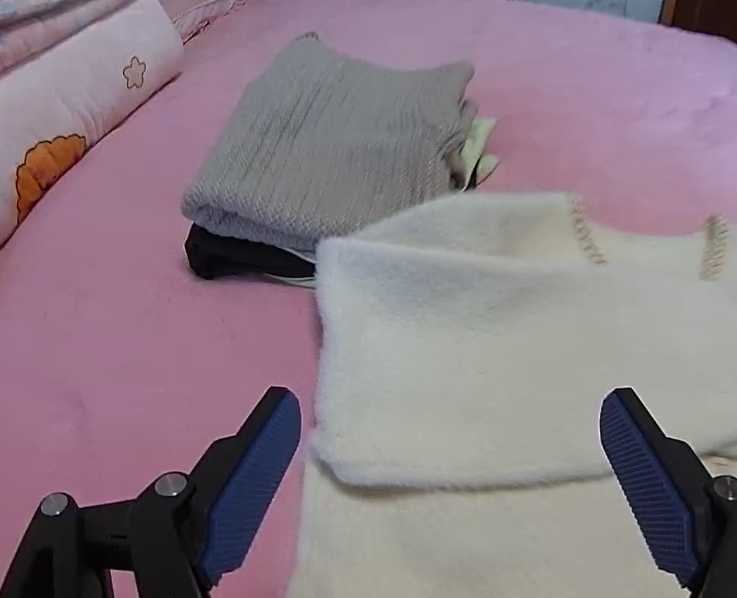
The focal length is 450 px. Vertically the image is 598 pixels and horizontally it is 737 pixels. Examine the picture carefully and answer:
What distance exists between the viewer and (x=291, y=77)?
1.507ft

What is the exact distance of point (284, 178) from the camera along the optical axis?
0.40 m

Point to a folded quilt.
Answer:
(29, 72)

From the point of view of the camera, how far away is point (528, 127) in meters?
0.57

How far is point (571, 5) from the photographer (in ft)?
5.09

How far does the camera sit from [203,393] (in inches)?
13.38

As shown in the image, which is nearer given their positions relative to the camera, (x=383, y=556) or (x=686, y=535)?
(x=686, y=535)

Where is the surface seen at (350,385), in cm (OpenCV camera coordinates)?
(-1.3, 5.9, 30.7)

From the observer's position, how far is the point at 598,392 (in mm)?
288

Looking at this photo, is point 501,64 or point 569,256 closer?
point 569,256

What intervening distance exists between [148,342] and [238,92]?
0.54m

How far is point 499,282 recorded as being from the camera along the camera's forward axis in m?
0.34

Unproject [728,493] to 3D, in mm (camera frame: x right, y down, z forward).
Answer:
(63, 38, 57)

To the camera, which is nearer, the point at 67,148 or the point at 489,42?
the point at 67,148

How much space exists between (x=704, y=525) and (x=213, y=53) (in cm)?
115.7

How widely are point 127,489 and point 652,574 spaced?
1.191 feet

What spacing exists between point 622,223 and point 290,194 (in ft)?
1.12

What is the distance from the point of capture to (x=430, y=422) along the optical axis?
286mm
